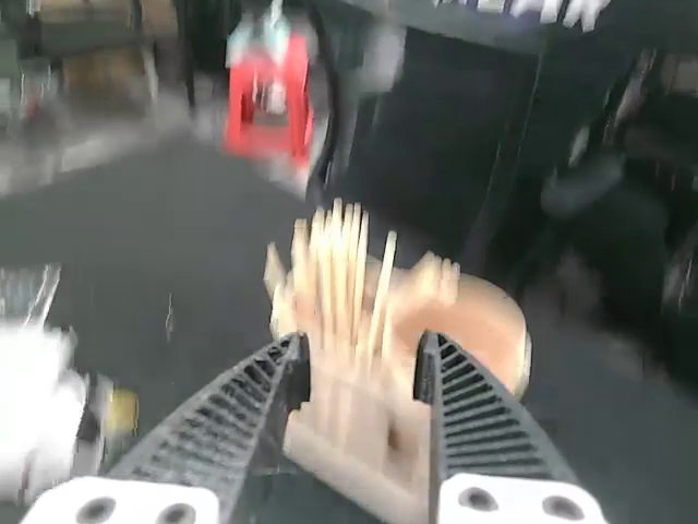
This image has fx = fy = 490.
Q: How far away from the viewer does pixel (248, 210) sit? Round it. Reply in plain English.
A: From where the picture was taken, pixel (248, 210) is about 57 centimeters away.
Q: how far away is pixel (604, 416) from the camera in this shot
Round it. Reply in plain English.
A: The distance between the lens and pixel (604, 416) is 42 centimeters.
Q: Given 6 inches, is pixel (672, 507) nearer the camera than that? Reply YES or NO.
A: NO
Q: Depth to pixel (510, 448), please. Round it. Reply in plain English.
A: Pixel (510, 448) lies at roughly 9 centimeters from the camera.
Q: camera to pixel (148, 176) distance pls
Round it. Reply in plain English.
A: The estimated depth of pixel (148, 176) from the camera is 60 centimeters.
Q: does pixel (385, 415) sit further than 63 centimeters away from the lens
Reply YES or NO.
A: NO
